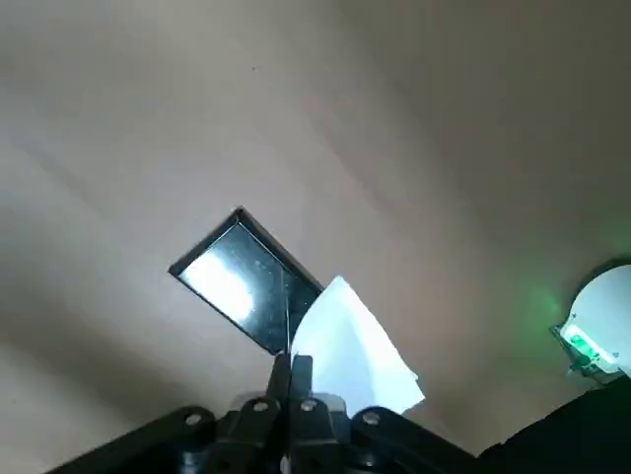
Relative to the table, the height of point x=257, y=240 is 1.6 centimeters.
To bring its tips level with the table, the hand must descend 34.7 centimeters.
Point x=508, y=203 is 0.0 centimeters above the table.
